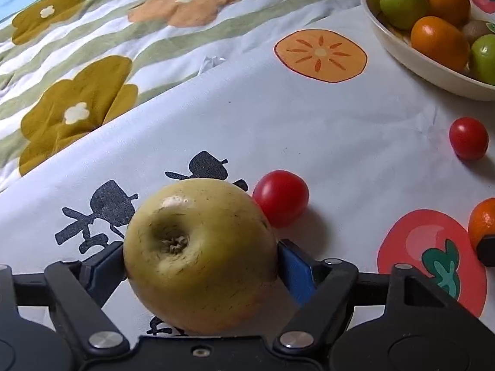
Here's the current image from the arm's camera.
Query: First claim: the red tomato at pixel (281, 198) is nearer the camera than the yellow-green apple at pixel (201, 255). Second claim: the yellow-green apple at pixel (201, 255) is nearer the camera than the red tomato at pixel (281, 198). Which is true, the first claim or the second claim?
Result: the second claim
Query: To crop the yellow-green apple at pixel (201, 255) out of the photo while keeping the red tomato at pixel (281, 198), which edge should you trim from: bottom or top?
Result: bottom
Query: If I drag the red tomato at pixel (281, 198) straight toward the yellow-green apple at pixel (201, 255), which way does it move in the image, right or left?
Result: left
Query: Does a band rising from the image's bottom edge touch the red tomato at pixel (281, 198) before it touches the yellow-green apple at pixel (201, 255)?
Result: no
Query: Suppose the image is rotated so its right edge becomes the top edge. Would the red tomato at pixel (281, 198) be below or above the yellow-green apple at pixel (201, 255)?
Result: above
